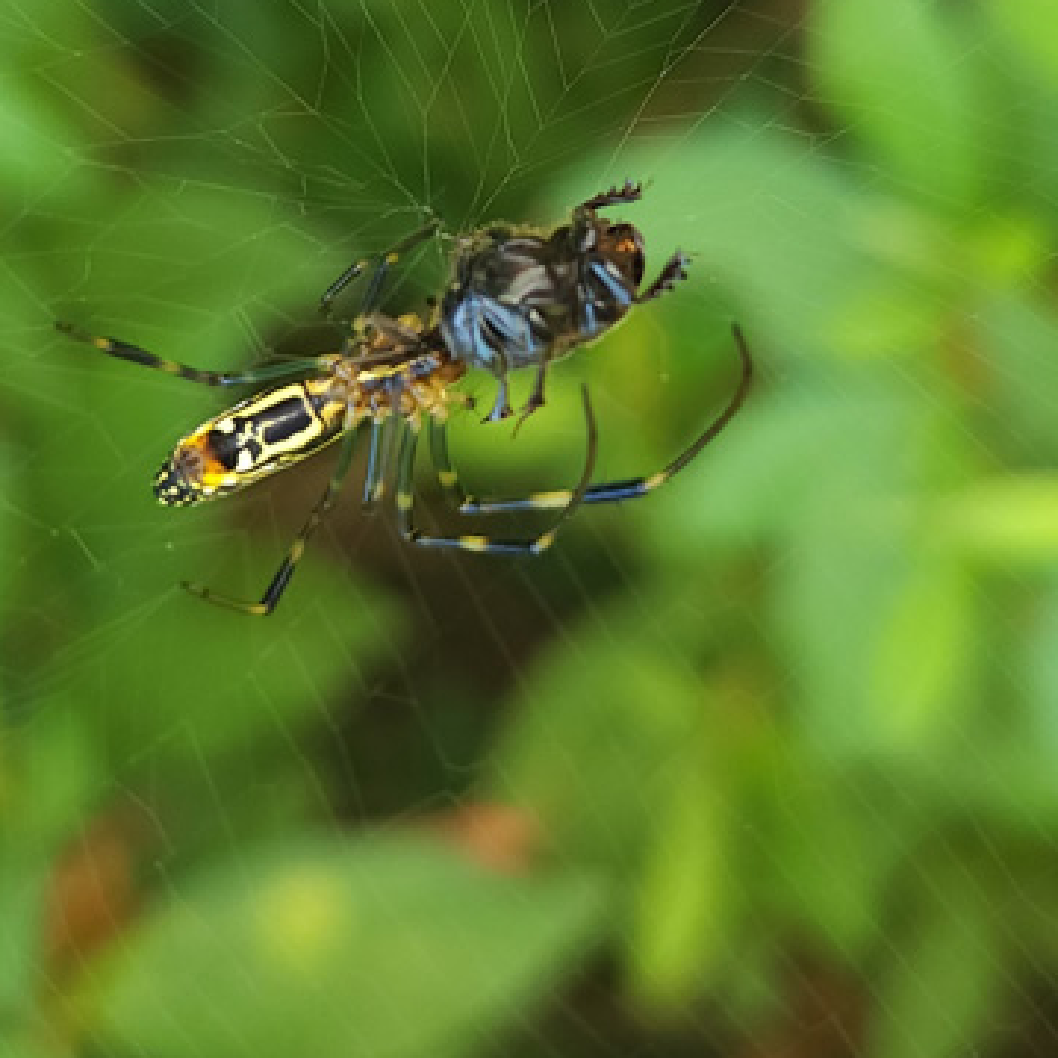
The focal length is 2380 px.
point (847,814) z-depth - 0.219 m
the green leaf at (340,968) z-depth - 0.207 m
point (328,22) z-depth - 0.221 m
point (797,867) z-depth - 0.219 m
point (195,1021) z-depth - 0.203 m
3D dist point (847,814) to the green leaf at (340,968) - 0.049 m
